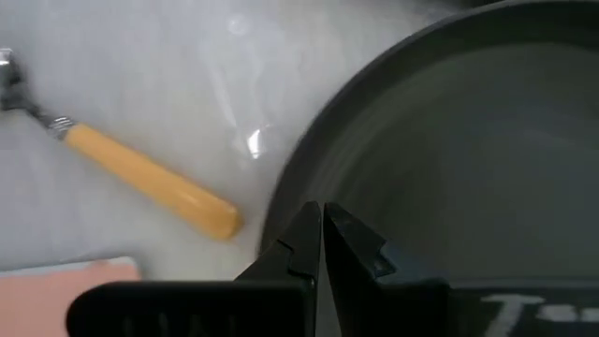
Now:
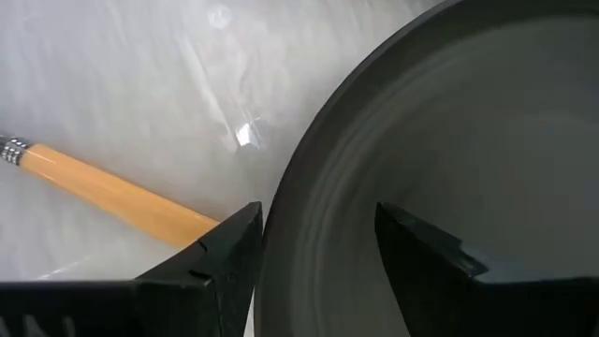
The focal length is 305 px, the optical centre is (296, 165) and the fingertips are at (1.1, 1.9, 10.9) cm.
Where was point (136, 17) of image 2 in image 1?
[166, 22]
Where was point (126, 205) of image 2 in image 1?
[152, 184]
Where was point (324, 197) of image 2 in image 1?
[320, 195]
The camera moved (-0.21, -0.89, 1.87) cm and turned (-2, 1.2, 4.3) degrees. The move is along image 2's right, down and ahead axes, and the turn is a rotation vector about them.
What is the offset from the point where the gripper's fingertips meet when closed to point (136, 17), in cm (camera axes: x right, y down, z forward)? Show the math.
Match in image 1: (166, 22)
Lens distortion: small
With the camera's turn undone = (166, 22) rotated by (2, -1.2, -4.3) degrees = (145, 18)
Shift in x = 145 - 136 = 9 px, too small to triangulate
Depth by eye: about 13.8 cm
Right of the camera: about -7.4 cm
Down from the camera: about -6.8 cm
From the fingertips = (right, down, depth) - fingertips = (-7.4, -6.8, 13.8) - (1.1, 1.9, 10.9) = (-8.5, -8.7, 2.9) cm
If I closed now, would that point be between the fingertips? no
